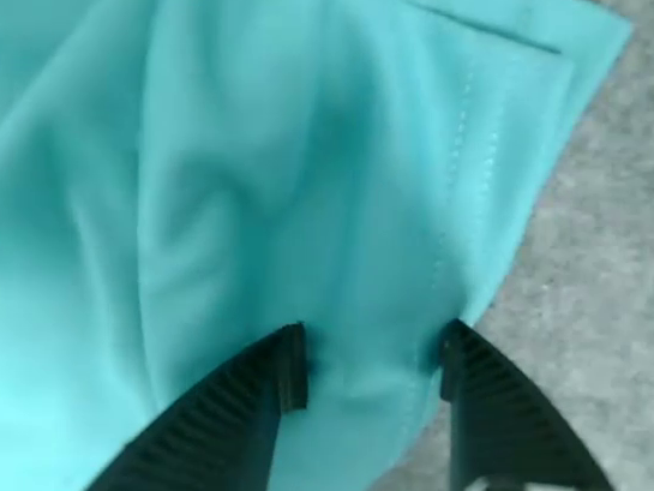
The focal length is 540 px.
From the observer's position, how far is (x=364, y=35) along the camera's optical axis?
3.88 inches

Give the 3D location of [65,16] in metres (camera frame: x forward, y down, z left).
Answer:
(0.097, -0.040, 0.046)

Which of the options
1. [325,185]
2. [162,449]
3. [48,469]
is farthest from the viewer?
[48,469]

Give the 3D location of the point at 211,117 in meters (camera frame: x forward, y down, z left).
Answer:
(0.103, -0.024, 0.022)

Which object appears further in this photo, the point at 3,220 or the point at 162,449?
the point at 3,220

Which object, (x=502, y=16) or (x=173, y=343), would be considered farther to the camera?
(x=173, y=343)

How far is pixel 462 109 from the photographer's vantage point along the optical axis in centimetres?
10.1

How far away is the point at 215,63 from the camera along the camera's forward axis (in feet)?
0.330

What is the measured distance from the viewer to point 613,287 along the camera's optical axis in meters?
0.122

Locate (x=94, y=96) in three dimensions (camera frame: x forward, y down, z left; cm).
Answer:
(10.2, -2.8, 4.3)

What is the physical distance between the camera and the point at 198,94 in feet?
0.333

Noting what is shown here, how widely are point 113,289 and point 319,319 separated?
4.5 cm

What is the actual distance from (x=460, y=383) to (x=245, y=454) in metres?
0.041

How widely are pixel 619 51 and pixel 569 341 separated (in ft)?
0.212

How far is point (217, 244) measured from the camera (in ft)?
0.372

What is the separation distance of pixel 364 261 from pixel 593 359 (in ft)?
0.206

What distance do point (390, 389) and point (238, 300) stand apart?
0.129ft

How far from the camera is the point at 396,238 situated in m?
0.111

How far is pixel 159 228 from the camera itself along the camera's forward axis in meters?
0.111

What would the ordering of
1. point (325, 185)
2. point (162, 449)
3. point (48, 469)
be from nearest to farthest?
point (162, 449)
point (325, 185)
point (48, 469)

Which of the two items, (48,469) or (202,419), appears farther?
(48,469)

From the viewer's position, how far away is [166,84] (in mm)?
101
